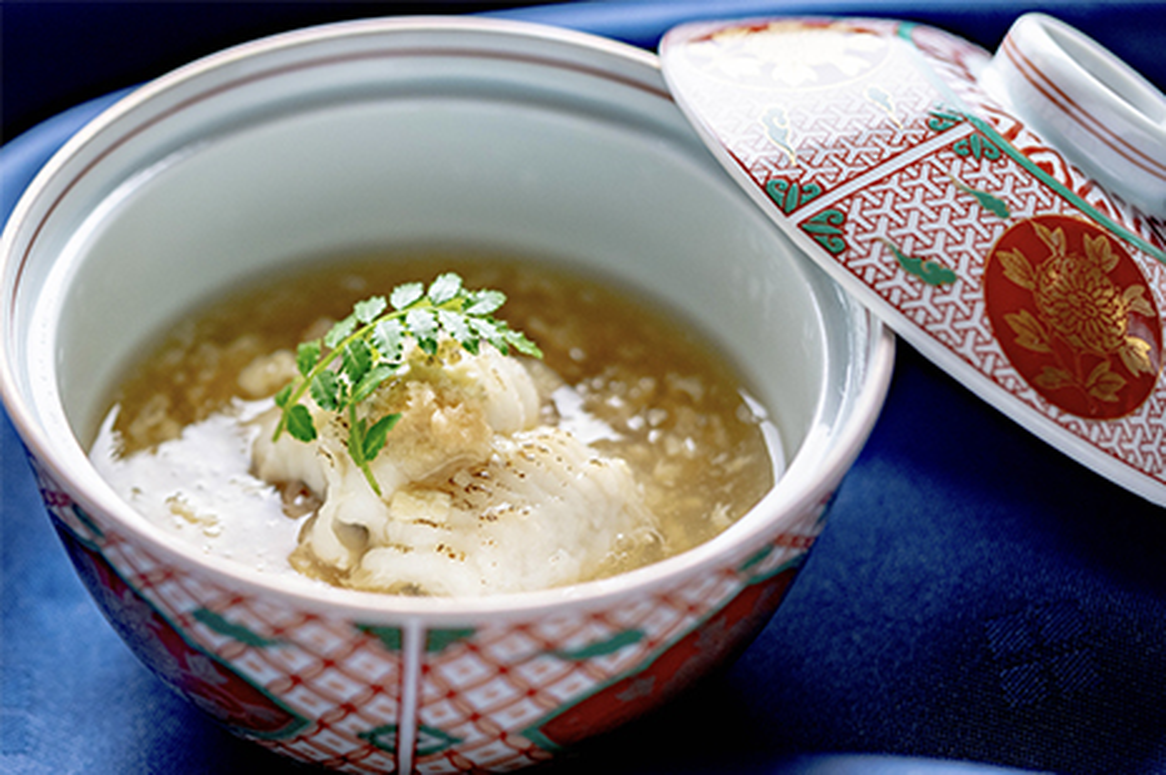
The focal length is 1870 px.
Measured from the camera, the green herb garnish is 9.5 inches away.
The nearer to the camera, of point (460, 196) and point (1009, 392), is point (1009, 392).
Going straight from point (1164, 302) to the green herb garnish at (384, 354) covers 4.1 inches.
